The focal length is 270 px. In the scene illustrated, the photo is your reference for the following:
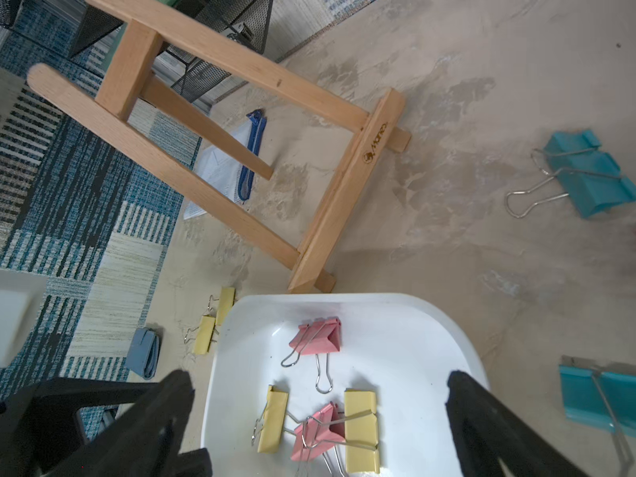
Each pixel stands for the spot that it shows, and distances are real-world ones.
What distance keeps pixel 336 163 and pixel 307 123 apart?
0.342 ft

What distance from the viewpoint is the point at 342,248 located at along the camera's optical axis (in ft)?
0.96

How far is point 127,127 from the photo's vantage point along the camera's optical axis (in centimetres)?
19.9

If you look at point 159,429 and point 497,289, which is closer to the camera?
point 159,429

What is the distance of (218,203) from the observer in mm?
230

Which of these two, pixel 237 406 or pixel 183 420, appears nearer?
pixel 183 420

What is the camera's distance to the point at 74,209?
22.11 inches

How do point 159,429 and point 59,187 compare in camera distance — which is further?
point 59,187

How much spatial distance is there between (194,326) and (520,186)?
477 mm

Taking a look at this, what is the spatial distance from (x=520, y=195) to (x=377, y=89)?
0.20m

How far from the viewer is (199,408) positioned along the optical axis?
386mm

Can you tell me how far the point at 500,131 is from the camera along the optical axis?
8.60 inches

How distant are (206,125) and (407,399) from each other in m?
0.30

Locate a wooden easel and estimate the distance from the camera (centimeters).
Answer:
(354, 181), 23.5 centimeters

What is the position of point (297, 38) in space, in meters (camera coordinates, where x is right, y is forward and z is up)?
(-0.038, 0.487, 0.341)

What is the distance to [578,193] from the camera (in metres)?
0.17

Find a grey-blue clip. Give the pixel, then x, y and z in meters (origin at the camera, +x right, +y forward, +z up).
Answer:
(144,351), at (-0.335, 0.517, -0.203)

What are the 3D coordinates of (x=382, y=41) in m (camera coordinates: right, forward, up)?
(0.083, 0.338, 0.233)

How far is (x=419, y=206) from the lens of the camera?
0.25 meters
